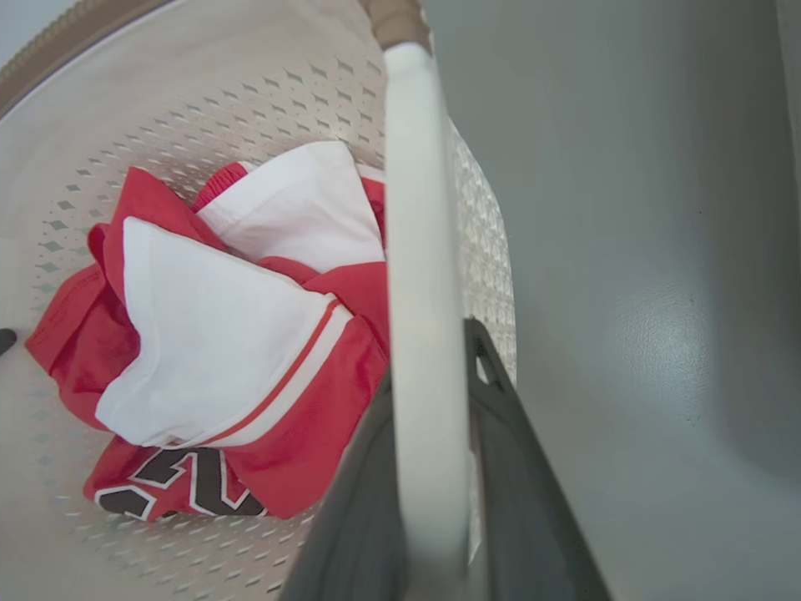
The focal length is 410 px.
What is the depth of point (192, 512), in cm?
20.9
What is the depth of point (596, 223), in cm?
20.2
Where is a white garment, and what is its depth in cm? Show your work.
Position in the image: (293, 214)
Edges: (267, 162), (303, 263)
Size in pixels = √((303 − 267)² + (263 − 162)²) = 107 px
Actual size ≈ 5.1 cm
Distance = focal length × actual size ÷ size in pixels = 410 × 5.1 ÷ 107 = 19.5 cm
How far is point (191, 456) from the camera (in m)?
0.222
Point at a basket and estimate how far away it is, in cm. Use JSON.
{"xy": [178, 86], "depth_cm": 16.6}
